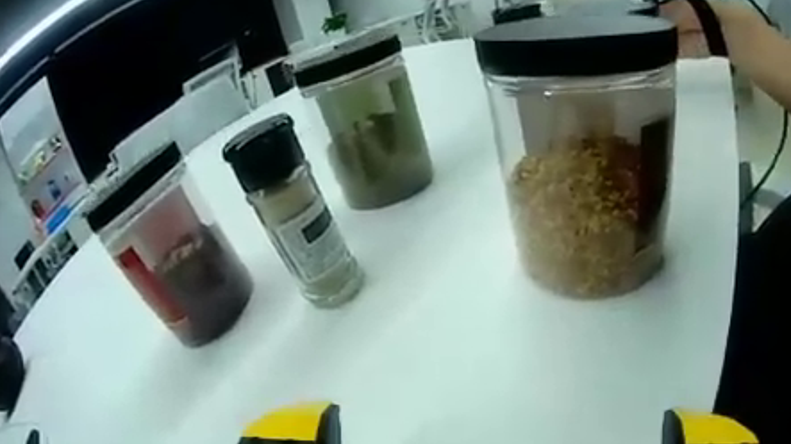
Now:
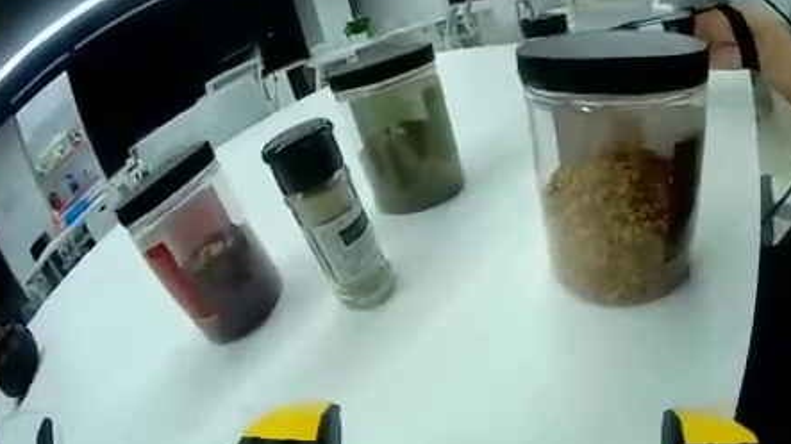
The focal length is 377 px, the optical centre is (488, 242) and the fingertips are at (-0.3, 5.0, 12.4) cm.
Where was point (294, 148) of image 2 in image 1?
[254, 144]
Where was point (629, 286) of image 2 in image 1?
[599, 278]
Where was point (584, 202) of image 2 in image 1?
[550, 192]
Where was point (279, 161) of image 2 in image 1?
[240, 158]
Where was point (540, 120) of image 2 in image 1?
[502, 107]
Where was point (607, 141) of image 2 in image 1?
[575, 129]
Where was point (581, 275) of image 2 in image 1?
[551, 268]
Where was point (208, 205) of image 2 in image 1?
[177, 207]
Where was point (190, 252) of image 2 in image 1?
[161, 255]
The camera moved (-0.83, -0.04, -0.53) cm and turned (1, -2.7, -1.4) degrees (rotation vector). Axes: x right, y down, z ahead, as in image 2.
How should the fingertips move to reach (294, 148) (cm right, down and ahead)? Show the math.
In image 1: (254, 144)
Lens distortion: too large to triangulate
Estimated depth: about 15.6 cm
Right of the camera: about -9.1 cm
Down from the camera: about -4.4 cm
From the fingertips = (right, down, depth) - fingertips = (-9.1, -4.4, 15.6) - (-0.3, 5.0, 12.4) = (-8.8, -9.4, 3.2) cm
Between the fingers? no
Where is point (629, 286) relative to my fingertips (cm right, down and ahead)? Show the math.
In image 1: (599, 278)
Lens distortion: too large to triangulate
Estimated depth: about 17.0 cm
Right of the camera: about 6.7 cm
Down from the camera: about 2.1 cm
From the fingertips = (right, down, depth) - fingertips = (6.7, 2.1, 17.0) - (-0.3, 5.0, 12.4) = (7.0, -2.9, 4.6) cm
Between the fingers? no
